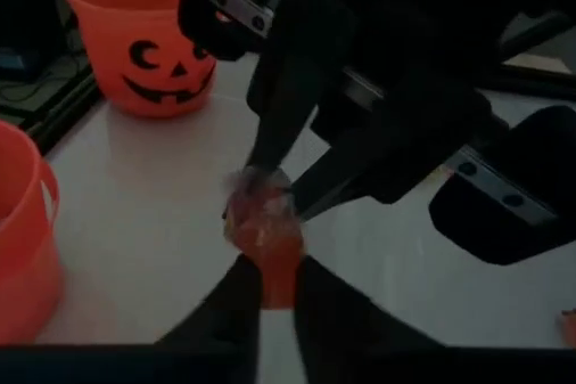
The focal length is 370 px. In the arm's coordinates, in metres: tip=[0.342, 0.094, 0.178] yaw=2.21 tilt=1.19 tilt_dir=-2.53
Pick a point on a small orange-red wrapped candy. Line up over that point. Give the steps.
Small orange-red wrapped candy: at (268, 242)
Going straight down, the gripper lands at: (281, 273)
Offset right in the image ~ -0.006 m
Offset up in the image ~ -0.001 m
Image right, in the arm's axes = (cos(yaw), sin(yaw)) = (cos(2.21), sin(2.21)) = (-0.597, 0.803)
Image up, in the arm's axes = (-sin(yaw), cos(yaw)) = (-0.803, -0.597)
Move = offset right * image right + offset up * image up = -0.006 * (-0.597, 0.803) + (-0.001) * (-0.803, -0.597) = (0.004, -0.004) m
Target = tip + move = (0.342, 0.094) + (0.004, -0.004) = (0.346, 0.090) m
Length of the move = sqrt(0.004**2 + (-0.004)**2) = 0.006 m
Lined up before moving (within 0.02 m)? 0.006 < 0.02, so yes
